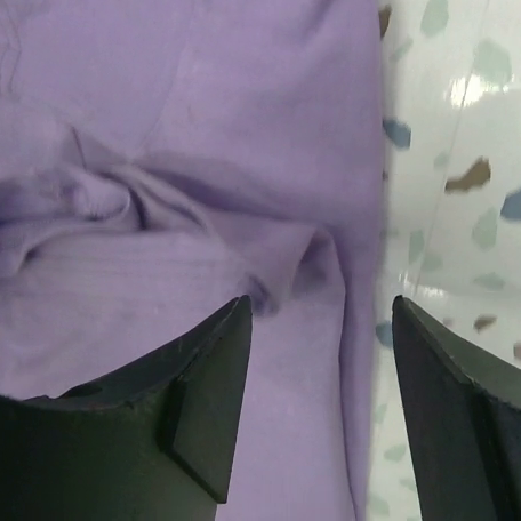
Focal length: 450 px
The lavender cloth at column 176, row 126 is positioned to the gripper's left.
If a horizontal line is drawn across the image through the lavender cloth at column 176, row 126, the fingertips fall below it.
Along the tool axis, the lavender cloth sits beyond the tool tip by 10.0 centimeters.
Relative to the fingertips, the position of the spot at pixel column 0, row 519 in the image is lower.
